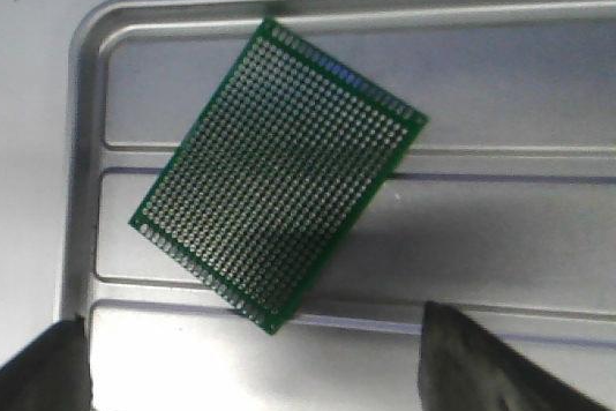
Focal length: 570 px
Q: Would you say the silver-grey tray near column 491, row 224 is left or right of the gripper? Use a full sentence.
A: Aligning the TCP with the silver-grey tray near column 491, row 224 requires a shift to the right.
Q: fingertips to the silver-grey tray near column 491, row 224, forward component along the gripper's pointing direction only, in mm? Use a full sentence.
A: Only counting the approach direction, the silver-grey tray near column 491, row 224 is forward of the fingertip plane by 52 mm.
